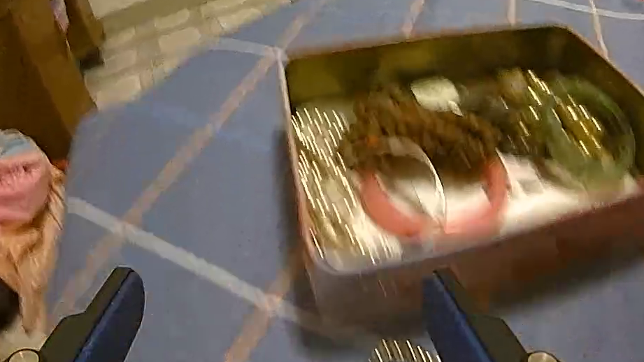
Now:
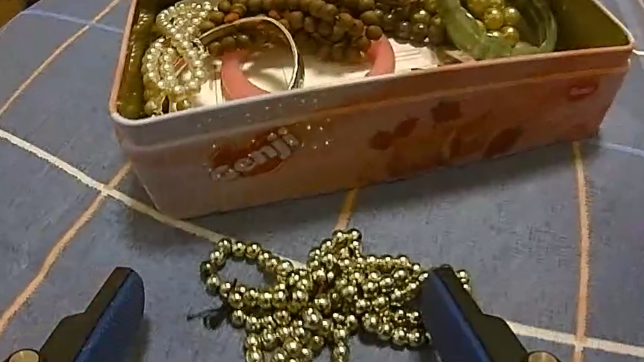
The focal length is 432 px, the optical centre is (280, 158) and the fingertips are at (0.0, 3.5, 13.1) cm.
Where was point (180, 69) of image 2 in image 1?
[326, 185]
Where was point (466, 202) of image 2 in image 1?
[569, 303]
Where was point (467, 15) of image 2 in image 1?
[566, 138]
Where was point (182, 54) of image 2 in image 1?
[326, 171]
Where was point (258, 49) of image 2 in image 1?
[394, 171]
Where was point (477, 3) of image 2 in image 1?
[572, 122]
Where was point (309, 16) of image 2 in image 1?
[437, 138]
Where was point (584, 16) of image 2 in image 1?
out of view
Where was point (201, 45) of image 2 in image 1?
[342, 162]
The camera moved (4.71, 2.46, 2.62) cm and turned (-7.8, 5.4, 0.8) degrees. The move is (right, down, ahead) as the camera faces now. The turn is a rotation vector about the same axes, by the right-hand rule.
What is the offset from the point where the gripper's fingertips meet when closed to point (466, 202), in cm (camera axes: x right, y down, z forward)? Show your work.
Same point in image 1: (569, 303)
Lens distortion: too large to triangulate
Estimated depth ≈ 14.5 cm
Right of the camera ≈ 6.7 cm
Down from the camera ≈ 1.6 cm
From the fingertips = (right, down, depth) - fingertips = (6.7, 1.6, 14.5) - (0.0, 3.5, 13.1) = (6.7, -1.9, 1.4) cm
Between the fingers? no
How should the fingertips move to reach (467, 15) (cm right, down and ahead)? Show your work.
Same point in image 1: (566, 138)
Lens distortion: too large to triangulate
Estimated depth ≈ 17.6 cm
Right of the camera ≈ 8.5 cm
Down from the camera ≈ -6.5 cm
From the fingertips = (right, down, depth) - fingertips = (8.5, -6.5, 17.6) - (0.0, 3.5, 13.1) = (8.5, -10.0, 4.5) cm
Between the fingers? no
